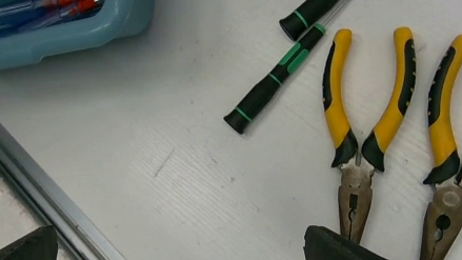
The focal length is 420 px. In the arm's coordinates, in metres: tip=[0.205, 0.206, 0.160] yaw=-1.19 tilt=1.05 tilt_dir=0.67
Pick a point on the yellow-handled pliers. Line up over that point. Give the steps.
Yellow-handled pliers: pixel (456, 181)
Where the gripper would land: (286, 233)
Gap right in the picture ~ 0.108 m
Gap up in the picture ~ 0.031 m
Picture right, in the arm's axes = (cos(yaw), sin(yaw)) = (cos(-1.19), sin(-1.19)) = (0.372, -0.928)
Picture up, in the arm's axes = (-sin(yaw), cos(yaw)) = (0.928, 0.372)
Move = gap right * picture right + gap up * picture up = 0.108 * (0.372, -0.928) + 0.031 * (0.928, 0.372) = (0.069, -0.089) m
Goal = tip + move = (0.205, 0.206) + (0.069, -0.089) = (0.274, 0.117) m
Length of the move = sqrt(0.069**2 + (-0.089)**2) = 0.113 m
Lined up before the move (within 0.02 m)? 0.113 >= 0.02, so no
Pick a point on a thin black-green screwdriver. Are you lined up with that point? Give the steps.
Thin black-green screwdriver: pixel (299, 21)
Where the gripper would land: (286, 233)
Gap right in the picture ~ 0.020 m
Gap up in the picture ~ 0.153 m
Picture right, in the arm's axes = (cos(yaw), sin(yaw)) = (cos(-1.19), sin(-1.19)) = (0.372, -0.928)
Picture up, in the arm's axes = (-sin(yaw), cos(yaw)) = (0.928, 0.372)
Move = gap right * picture right + gap up * picture up = 0.020 * (0.372, -0.928) + 0.153 * (0.928, 0.372) = (0.149, 0.038) m
Goal = tip + move = (0.205, 0.206) + (0.149, 0.038) = (0.354, 0.244) m
Length of the move = sqrt(0.149**2 + 0.038**2) = 0.154 m
Lined up (within 0.02 m)? 0.154 >= 0.02, so no
